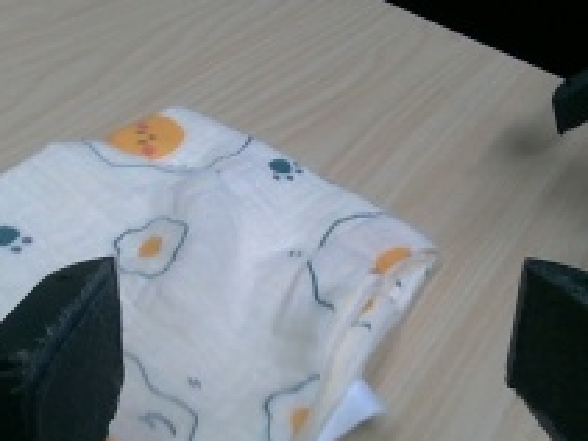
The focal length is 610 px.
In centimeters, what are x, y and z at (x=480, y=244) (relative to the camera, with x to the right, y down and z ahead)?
(8.2, 1.1, 26.9)

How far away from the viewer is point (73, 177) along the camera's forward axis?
0.226m

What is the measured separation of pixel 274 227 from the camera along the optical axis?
233 millimetres

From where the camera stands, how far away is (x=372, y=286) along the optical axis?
0.211 metres

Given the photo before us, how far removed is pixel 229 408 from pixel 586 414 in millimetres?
104

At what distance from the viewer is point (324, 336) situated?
18.7 centimetres

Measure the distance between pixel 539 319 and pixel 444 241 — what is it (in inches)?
6.95

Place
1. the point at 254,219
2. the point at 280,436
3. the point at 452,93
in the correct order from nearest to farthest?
the point at 280,436
the point at 254,219
the point at 452,93

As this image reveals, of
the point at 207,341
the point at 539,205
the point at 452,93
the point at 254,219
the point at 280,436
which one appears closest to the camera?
the point at 280,436

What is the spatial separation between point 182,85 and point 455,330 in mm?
190

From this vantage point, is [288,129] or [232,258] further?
[288,129]

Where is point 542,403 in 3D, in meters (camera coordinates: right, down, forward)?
(0.037, 0.028, 0.091)

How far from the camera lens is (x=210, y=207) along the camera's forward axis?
21.9 cm

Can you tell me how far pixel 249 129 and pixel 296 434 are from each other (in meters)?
0.176

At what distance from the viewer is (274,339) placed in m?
0.190

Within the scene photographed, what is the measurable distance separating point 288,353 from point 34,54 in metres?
0.232

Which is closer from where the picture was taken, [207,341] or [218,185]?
[207,341]

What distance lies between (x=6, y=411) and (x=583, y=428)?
73mm

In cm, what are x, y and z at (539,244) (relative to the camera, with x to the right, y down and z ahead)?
(11.0, 1.1, 27.7)

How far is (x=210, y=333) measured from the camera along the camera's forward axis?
0.186 metres

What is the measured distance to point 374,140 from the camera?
12.44 inches

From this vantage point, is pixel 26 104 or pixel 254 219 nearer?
pixel 254 219

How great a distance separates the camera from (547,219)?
0.292 m
